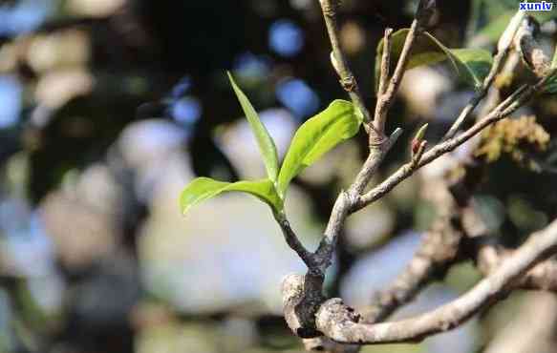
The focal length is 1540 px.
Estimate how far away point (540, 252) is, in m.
0.46
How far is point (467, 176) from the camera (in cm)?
66.9
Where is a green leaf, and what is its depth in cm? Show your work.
Position in the image: (439, 53)
Edge pixels: (377, 47), (490, 66)
Size in the image = √((490 - 377)² + (66 - 47)²) = 115 px
Actual size ≈ 4.1 cm
Distance = focal length · actual size / size in the image = 1540 · 4.1 / 115 = 54.9 cm
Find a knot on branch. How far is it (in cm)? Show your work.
Position in the image: (302, 302)
Edge pixels: (301, 275), (303, 337)
Size in the image = √((303 - 301)² + (337 - 275)²) = 62 px
Actual size ≈ 1.9 cm
Distance = focal length · actual size / size in the image = 1540 · 1.9 / 62 = 47.2 cm
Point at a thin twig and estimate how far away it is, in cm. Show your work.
Position in the image: (452, 143)
Edge pixels: (351, 210), (553, 74)
Size in the image = √((553 - 351)² + (210 - 74)²) = 244 px
Actual size ≈ 7.5 cm
Distance = focal length · actual size / size in the image = 1540 · 7.5 / 244 = 47.3 cm
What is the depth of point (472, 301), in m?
0.43
